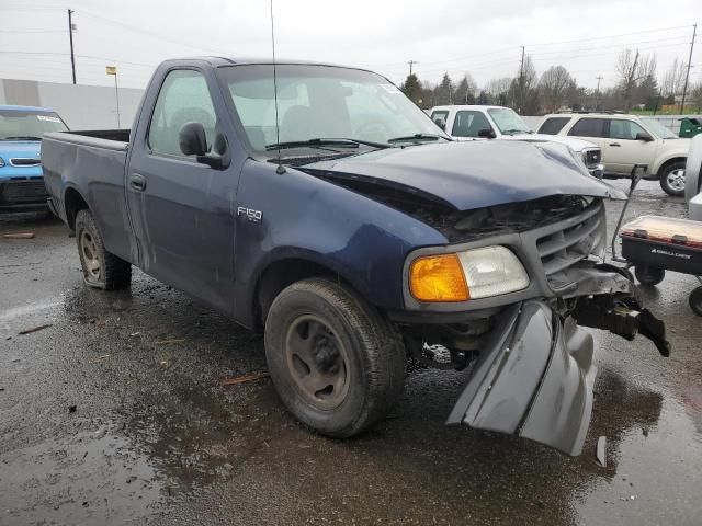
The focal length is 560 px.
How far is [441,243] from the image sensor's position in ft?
7.89

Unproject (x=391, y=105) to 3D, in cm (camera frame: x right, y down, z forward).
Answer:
(30, -118, 418)

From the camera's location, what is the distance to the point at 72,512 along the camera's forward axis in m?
2.45

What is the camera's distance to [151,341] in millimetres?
4328

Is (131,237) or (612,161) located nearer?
(131,237)

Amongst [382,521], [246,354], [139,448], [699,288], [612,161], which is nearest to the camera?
[382,521]

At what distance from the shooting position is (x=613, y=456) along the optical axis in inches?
112

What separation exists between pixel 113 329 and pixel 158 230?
47.1 inches

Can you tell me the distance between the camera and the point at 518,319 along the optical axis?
246cm

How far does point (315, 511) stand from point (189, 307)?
3.00 metres

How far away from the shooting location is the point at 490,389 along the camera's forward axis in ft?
7.43

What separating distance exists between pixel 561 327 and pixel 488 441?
2.66 feet

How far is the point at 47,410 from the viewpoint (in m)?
3.31

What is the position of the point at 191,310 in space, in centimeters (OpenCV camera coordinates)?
(-142, 42, 498)

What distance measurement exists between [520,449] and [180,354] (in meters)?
2.45

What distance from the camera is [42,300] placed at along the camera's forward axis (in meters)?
5.30

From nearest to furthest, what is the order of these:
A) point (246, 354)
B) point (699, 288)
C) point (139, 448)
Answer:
point (139, 448) < point (246, 354) < point (699, 288)

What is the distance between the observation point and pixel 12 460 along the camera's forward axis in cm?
281

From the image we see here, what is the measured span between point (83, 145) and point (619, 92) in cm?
7148

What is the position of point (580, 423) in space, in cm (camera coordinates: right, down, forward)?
(95, 66, 230)

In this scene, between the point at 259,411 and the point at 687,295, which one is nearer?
the point at 259,411

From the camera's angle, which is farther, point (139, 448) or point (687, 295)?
point (687, 295)

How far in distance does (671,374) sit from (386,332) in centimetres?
233
